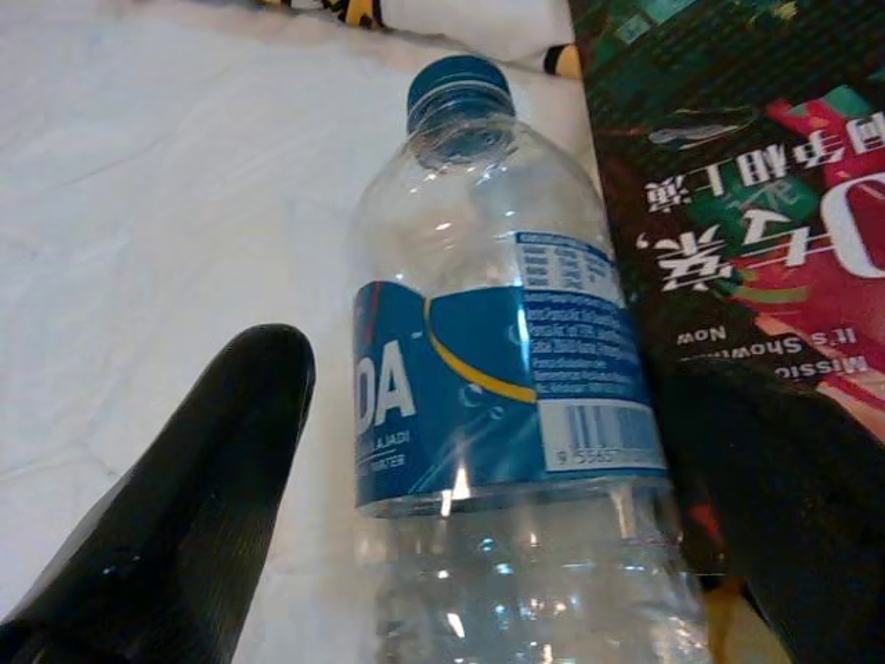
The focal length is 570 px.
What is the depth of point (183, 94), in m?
0.281
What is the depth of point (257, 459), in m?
0.077
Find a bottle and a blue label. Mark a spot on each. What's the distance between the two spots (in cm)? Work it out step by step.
Bottle: pixel (517, 540), depth ~ 8.6 cm
Blue label: pixel (508, 383), depth ~ 9.2 cm
Offset in the image plane ~ 2.3 cm
Depth offset = 9.2 - 8.6 = 0.6 cm
Straight-line distance = sqrt(offset in the image plane**2 + depth offset**2) = sqrt(2.3**2 + 0.6**2) = 2.4 cm
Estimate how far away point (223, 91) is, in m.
0.270
